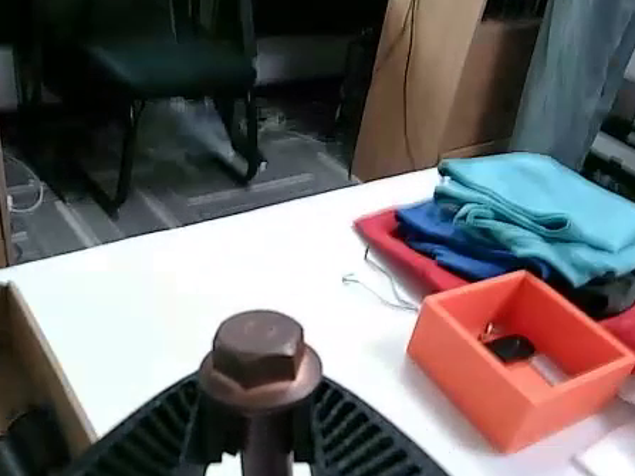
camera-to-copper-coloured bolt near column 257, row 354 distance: 115 mm
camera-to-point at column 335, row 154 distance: 2328 mm
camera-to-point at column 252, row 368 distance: 115 mm
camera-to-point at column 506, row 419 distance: 393 mm
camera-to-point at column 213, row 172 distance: 2051 mm
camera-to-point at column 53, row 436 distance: 331 mm
